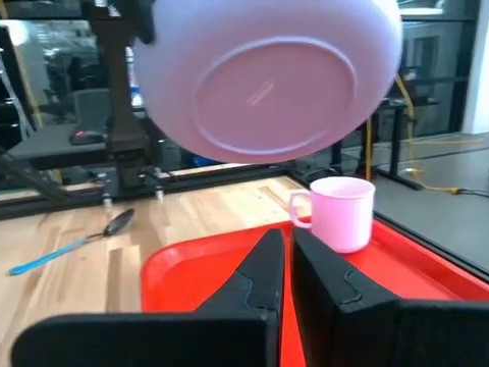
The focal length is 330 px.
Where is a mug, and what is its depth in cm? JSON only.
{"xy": [340, 212], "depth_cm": 45.1}
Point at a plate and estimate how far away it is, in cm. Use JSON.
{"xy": [267, 75], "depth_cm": 27.4}
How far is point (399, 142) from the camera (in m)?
3.66
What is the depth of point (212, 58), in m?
0.25
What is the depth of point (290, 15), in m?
0.24
